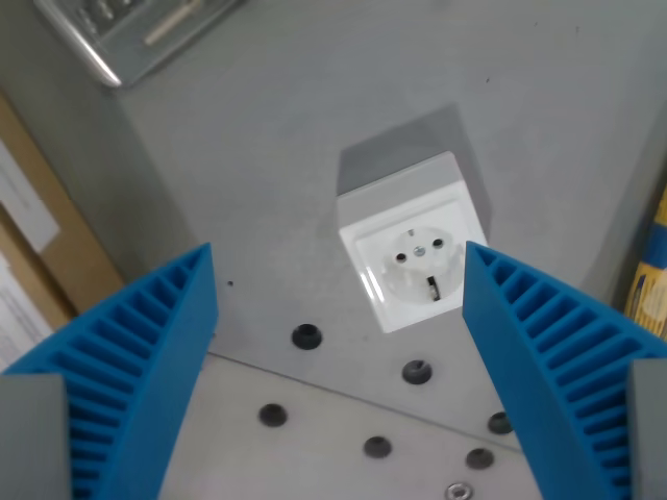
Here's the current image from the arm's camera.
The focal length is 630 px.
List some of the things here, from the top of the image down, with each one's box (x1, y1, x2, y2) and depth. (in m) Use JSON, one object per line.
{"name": "cardboard box", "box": [0, 95, 124, 314], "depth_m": 0.299}
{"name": "white power socket", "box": [339, 153, 486, 332], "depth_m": 0.309}
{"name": "cardboard box", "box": [0, 207, 75, 371], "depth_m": 0.291}

